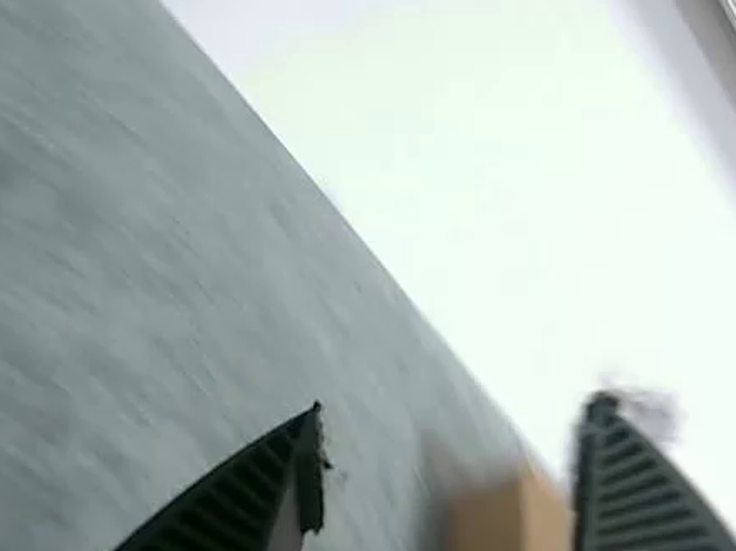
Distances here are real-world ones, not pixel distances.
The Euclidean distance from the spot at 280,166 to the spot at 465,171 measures 11 cm.
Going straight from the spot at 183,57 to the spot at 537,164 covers 21 cm.
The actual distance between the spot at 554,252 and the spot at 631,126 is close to 8 cm.
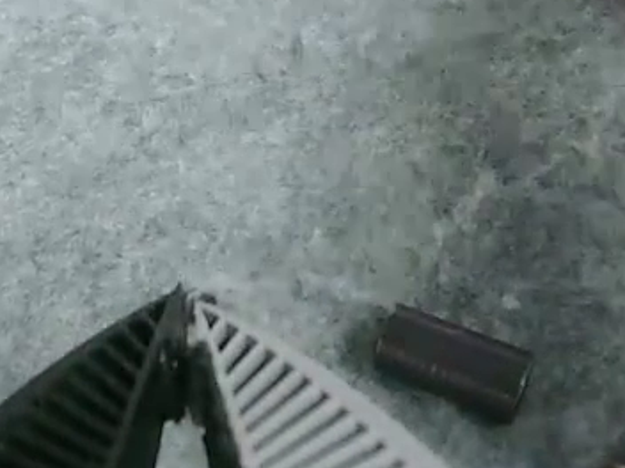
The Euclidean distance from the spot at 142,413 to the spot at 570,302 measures 13 cm.
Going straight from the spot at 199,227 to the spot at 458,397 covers 9 cm.
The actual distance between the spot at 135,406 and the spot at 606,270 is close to 15 cm.
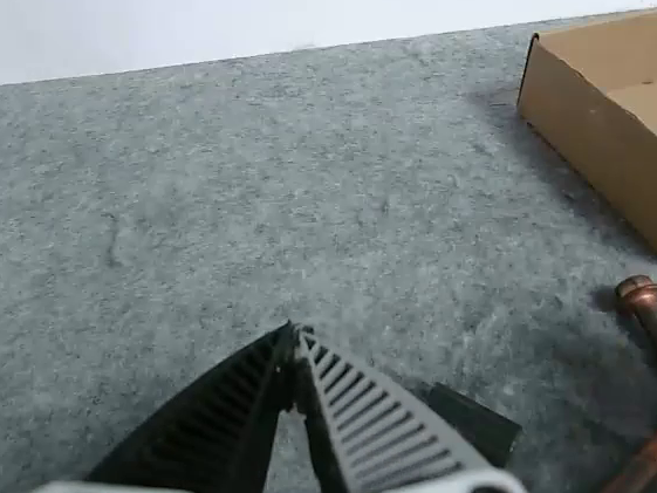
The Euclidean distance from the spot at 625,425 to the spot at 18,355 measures 25 cm.
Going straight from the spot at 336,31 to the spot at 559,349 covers 31 cm.
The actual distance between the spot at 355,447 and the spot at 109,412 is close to 16 cm.
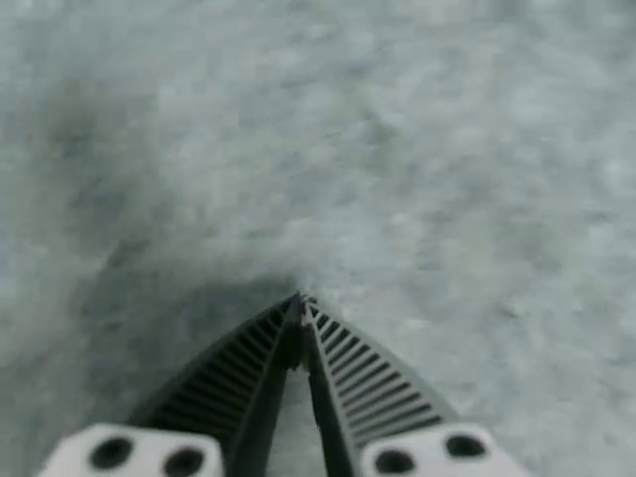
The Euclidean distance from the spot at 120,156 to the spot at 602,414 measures 16 cm.
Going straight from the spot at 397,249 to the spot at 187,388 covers 7 cm.
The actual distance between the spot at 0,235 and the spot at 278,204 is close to 9 cm.
